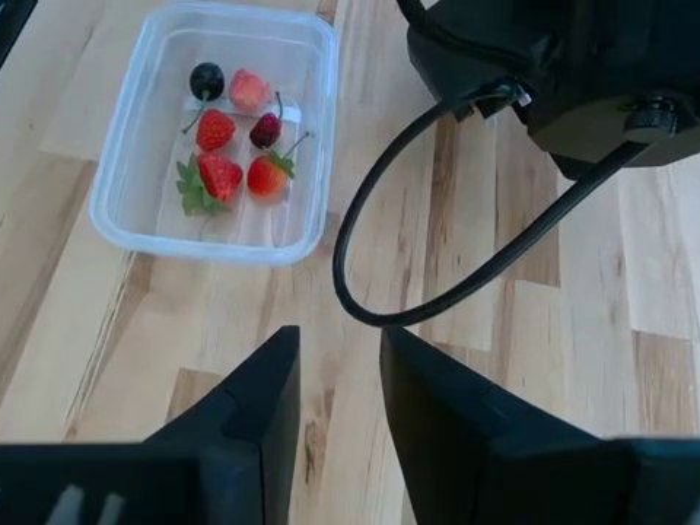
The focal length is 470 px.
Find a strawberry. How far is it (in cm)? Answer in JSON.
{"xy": [210, 175], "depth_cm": 29.1}
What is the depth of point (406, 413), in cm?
8.6
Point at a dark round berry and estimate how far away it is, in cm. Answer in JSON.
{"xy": [207, 79], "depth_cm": 31.8}
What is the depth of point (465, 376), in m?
0.08
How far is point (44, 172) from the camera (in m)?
0.30
